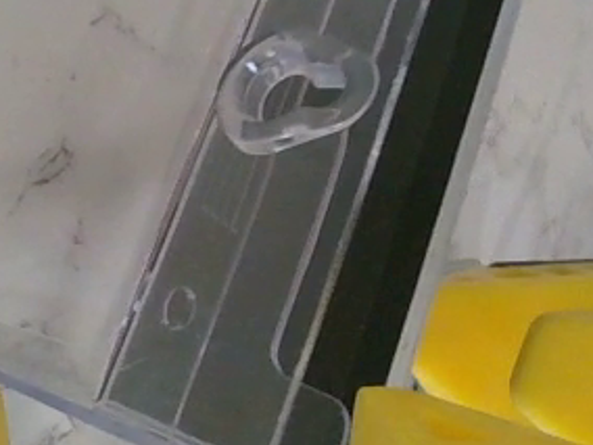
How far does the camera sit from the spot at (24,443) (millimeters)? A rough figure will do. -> about 191 millimetres
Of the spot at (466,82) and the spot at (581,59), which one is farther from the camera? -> the spot at (581,59)
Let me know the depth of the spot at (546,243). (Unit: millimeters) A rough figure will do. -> about 550 millimetres
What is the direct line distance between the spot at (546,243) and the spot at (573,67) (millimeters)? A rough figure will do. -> about 113 millimetres
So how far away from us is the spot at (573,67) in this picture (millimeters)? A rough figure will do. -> about 545 millimetres
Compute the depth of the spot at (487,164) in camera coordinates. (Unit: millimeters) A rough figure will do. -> about 435 millimetres
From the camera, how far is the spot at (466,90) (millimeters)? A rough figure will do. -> about 128 millimetres
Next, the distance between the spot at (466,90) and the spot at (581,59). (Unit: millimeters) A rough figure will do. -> about 466 millimetres
